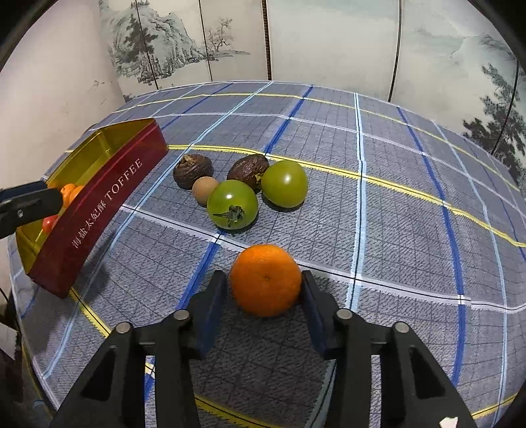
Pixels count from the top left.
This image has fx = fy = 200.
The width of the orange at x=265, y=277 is 3.7 centimetres.
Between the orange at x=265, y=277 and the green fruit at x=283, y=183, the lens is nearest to the orange.
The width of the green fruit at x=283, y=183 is 3.5 centimetres.
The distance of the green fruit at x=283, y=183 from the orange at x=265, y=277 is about 7.3 centimetres.
